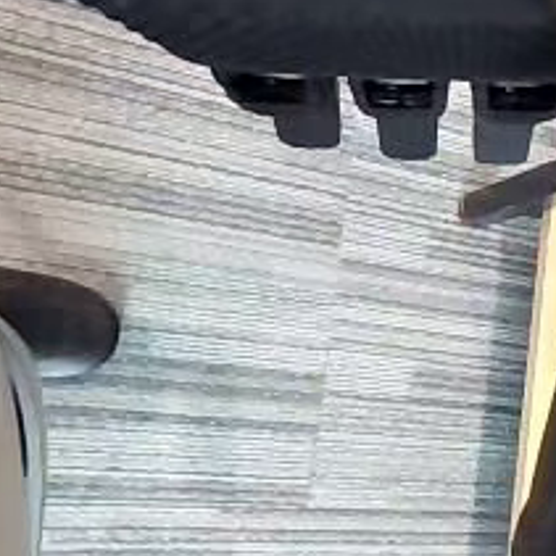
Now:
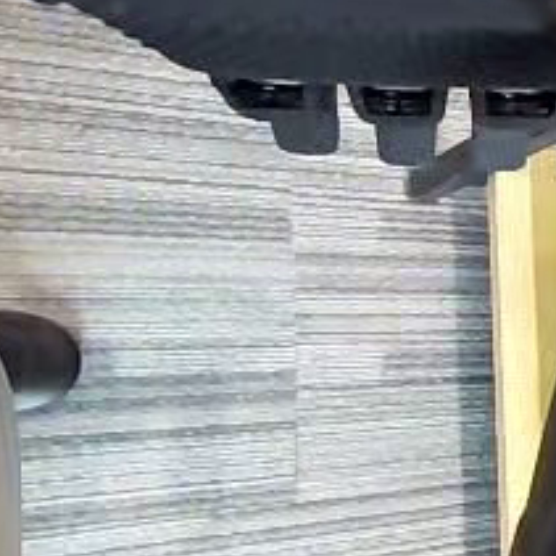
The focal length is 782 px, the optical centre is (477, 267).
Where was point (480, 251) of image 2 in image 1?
[525, 282]
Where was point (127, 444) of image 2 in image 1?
[151, 424]
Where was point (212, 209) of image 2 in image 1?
[268, 205]
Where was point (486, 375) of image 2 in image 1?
[513, 407]
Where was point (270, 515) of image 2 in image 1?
[278, 515]
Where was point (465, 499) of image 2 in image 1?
[474, 528]
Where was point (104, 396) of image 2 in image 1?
[135, 374]
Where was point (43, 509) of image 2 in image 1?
[59, 477]
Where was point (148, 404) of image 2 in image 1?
[176, 387]
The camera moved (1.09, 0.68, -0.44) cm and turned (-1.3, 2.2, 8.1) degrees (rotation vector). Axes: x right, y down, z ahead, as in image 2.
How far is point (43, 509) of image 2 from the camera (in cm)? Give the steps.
Match in image 1: (59, 477)
Lens distortion: small
With the camera's turn undone = (59, 477) rotated by (1.3, -2.2, -8.1) degrees = (56, 522)
Shift in x = 56 - 43 = 13 px
Pixels from centre = 56 - 477 = -421 px
Depth = (focal length * move right - pixels from centre * move ahead) / shift = (782 * 1.09 - (-421) * (-0.44)) / 13 = (852.38 - 185.24) / 13 = 667.14 / 13 = 51.3 cm
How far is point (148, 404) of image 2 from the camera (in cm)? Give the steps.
Match in image 1: (176, 387)
Lens distortion: small
With the camera's turn undone = (176, 387) rotated by (1.3, -2.2, -8.1) degrees = (161, 414)
Shift in x = 161 - 148 = 13 px
Pixels from centre = 161 - 477 = -316 px
Depth = (focal length * move right - pixels from centre * move ahead) / shift = (782 * 1.09 - (-316) * (-0.44)) / 13 = (852.38 - 139.04) / 13 = 713.34 / 13 = 54.9 cm
